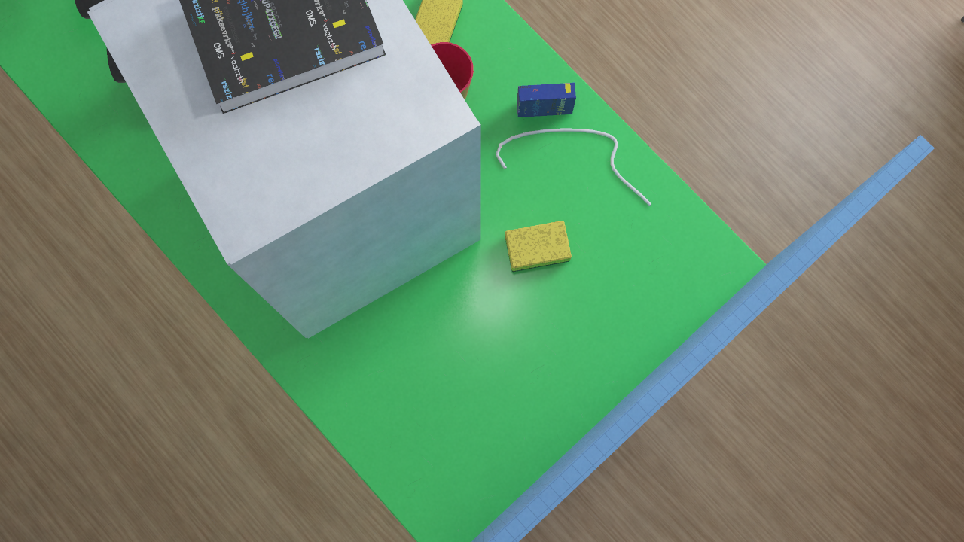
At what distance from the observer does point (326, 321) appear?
1.663m

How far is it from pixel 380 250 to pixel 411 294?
10.41 inches

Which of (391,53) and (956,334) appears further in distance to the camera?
(956,334)

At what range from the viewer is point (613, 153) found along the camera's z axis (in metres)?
1.756

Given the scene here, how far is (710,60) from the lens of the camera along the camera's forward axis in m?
2.683

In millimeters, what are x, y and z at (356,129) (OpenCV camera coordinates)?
(-138, -156, 1207)

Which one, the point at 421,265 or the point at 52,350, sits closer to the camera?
the point at 421,265

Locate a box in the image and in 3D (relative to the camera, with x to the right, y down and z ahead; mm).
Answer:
(546, 99), at (100, -266, 1703)

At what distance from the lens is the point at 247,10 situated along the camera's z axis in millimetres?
1203

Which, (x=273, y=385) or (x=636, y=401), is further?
(x=273, y=385)

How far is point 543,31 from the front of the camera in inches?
106.26

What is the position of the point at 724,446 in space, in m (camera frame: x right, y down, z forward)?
(0.552, 0.398, 2.489)

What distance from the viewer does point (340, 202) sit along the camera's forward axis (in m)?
1.189

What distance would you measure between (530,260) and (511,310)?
0.278 feet

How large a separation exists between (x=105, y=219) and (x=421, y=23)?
3.861 ft

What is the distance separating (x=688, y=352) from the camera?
1094 mm

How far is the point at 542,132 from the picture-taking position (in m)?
1.764

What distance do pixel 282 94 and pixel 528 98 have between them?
57.3 cm
